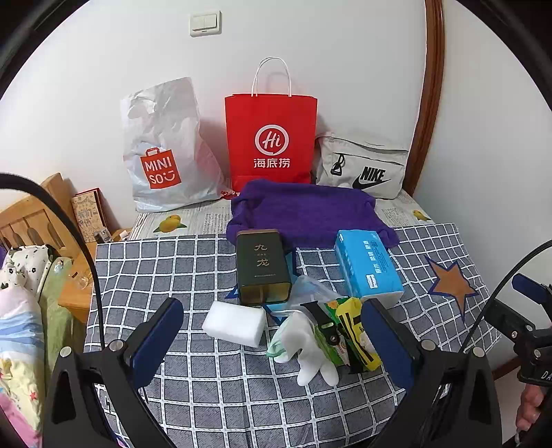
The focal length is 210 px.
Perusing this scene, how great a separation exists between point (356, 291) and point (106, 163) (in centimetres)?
85.8

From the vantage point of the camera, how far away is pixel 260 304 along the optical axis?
348mm

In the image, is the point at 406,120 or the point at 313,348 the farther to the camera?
the point at 406,120

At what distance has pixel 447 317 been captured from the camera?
299mm

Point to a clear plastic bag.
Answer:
[310,293]

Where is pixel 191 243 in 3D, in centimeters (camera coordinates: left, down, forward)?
(16.9, 0.8, 41.9)

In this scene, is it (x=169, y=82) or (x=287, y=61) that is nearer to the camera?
(x=169, y=82)

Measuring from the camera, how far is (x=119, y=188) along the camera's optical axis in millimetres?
633

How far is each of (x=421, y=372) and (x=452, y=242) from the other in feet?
2.105

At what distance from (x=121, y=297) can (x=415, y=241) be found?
2.262 ft

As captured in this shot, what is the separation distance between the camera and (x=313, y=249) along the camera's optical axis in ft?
1.459

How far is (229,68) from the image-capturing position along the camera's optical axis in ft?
1.494

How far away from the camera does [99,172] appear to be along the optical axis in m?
0.569

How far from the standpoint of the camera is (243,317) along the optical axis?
280mm

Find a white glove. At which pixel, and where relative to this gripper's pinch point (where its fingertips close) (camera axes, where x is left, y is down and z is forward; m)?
[310,348], offset (-0.047, 0.101, 0.105)

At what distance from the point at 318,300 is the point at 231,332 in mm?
164

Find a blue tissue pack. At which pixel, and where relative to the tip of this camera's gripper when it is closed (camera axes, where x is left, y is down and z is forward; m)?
[368,263], offset (-0.167, 0.007, 0.210)

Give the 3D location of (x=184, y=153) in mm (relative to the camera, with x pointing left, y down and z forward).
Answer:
(196, -191, 413)

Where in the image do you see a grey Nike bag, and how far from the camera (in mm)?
(362, 169), 561 mm

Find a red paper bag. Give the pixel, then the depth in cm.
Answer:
[271,141], 50.4 cm

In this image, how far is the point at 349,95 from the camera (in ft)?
1.812

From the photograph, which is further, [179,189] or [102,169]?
[102,169]

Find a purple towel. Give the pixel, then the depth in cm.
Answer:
(306, 214), 52.9 cm
